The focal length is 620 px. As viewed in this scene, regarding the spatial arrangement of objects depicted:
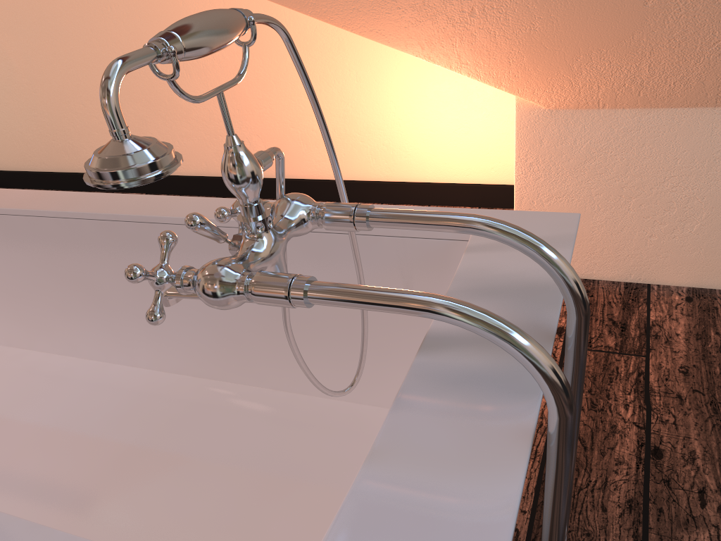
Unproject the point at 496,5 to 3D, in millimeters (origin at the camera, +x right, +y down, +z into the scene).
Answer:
(308, -655, 1410)

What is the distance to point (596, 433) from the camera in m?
1.46

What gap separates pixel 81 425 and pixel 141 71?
204cm

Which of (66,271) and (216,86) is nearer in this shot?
(66,271)

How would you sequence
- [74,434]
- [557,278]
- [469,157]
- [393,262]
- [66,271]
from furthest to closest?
1. [469,157]
2. [66,271]
3. [74,434]
4. [393,262]
5. [557,278]

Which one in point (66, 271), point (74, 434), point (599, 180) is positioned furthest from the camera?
point (599, 180)

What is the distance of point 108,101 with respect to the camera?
16.9 inches

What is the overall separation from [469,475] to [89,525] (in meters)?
0.76

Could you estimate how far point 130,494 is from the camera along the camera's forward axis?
42.4 inches

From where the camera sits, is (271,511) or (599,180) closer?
(271,511)

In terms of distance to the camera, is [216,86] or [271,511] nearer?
[271,511]

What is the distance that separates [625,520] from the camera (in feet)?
4.14

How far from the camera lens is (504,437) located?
58cm

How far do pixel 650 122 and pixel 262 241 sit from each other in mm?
1416

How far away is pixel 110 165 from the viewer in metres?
0.43

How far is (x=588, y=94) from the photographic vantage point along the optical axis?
1635 mm

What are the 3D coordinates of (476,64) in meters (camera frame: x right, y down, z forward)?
(0.30, -0.60, 1.62)

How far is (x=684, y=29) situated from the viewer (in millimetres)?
1364

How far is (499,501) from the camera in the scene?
20.5 inches

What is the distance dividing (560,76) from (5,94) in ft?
9.24

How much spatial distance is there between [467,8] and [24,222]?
1.08 m

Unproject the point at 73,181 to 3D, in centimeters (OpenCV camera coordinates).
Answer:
(-153, -61, 332)

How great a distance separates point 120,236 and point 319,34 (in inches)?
60.5
